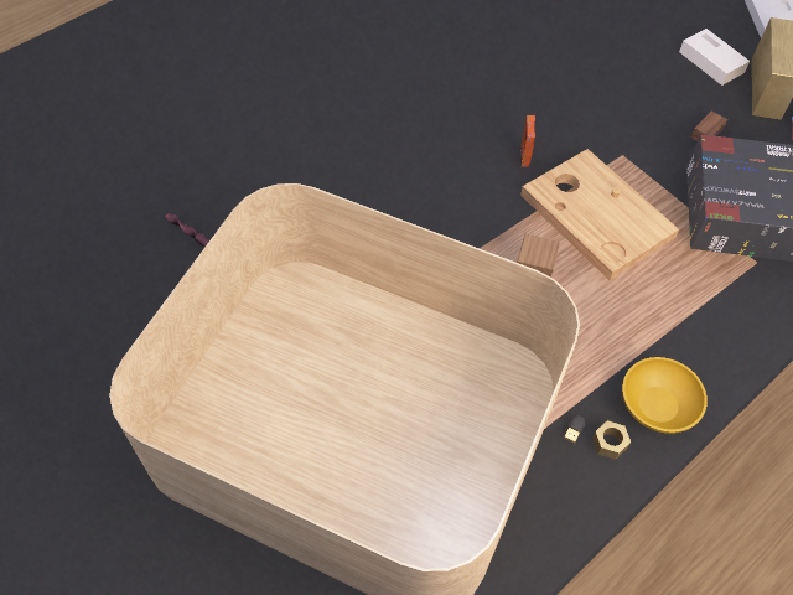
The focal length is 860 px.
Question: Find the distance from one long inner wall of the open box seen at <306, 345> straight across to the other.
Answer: Around 0.319 m.

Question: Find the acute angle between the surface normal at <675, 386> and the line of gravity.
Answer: Around 38°.

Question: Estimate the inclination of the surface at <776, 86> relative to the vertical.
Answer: Around 0°.

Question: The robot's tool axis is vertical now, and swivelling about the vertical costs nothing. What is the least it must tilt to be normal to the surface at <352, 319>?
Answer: Around 0°.

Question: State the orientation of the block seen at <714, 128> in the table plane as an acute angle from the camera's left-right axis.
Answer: Around 49°.

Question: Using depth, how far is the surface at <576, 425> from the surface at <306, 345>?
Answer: Around 0.308 m.

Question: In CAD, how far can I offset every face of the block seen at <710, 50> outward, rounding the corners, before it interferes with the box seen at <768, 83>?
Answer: Around 0.010 m.

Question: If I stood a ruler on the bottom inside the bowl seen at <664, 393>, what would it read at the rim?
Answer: Around 0.025 m.

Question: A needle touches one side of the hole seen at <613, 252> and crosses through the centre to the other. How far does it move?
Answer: Around 0.031 m.

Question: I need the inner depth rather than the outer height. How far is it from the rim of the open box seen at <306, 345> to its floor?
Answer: Around 0.139 m.

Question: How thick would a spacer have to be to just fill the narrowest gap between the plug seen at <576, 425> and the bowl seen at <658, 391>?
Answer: Around 0.045 m.

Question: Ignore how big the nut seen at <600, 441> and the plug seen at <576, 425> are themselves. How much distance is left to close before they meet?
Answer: Around 0.013 m.

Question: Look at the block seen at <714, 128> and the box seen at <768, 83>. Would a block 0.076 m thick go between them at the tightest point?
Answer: No.

